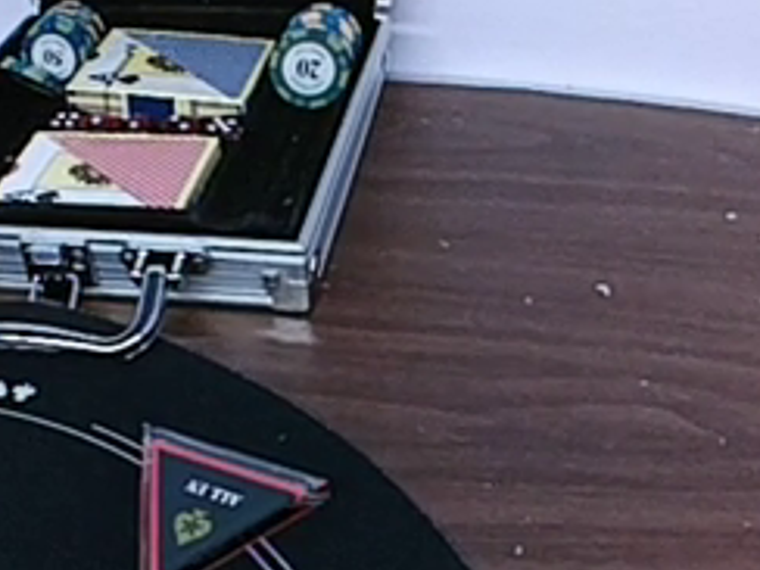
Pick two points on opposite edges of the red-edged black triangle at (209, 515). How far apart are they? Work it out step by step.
True size ≈ 5.2 cm
Edge pixels: (141, 515), (303, 515)
Apparent size = 303 − 141 = 162 px
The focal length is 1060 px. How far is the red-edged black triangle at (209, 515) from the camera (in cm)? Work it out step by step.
Distance = focal length × true size / apparent size = 1060 × 5.2 / 162 = 34.0 cm
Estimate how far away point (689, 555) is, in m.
0.330
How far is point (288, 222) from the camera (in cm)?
39.8
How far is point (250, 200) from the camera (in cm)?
42.8
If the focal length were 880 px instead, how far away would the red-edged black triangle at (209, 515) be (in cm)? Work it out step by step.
Distance = focal length × true size / apparent size = 880 × 5.2 / 162 = 28.2 cm
